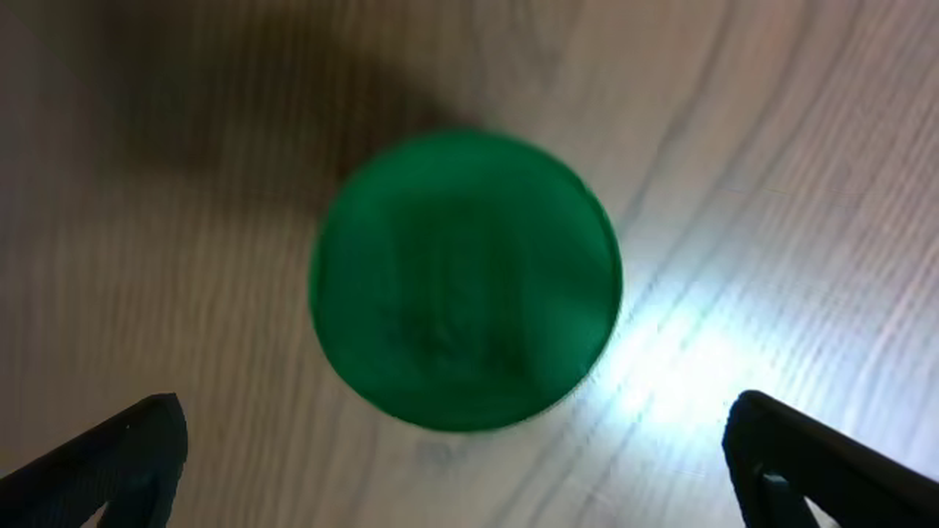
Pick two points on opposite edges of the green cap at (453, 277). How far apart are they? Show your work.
Physical size ≈ 6.3 cm
Edge pixels: (320, 233), (611, 330)
Size in the image = √((611 - 320)² + (330 - 233)²) = 307 px
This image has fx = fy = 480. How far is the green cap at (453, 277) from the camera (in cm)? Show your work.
Depth = focal length · physical size / size in the image = 480 · 6.3 / 307 = 9.9 cm
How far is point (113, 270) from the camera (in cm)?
17.5
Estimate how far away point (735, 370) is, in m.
0.20
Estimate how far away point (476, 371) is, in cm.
10.0
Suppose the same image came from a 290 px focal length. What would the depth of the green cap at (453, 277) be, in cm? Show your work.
Depth = focal length · physical size / size in the image = 290 · 6.3 / 307 = 6.0 cm
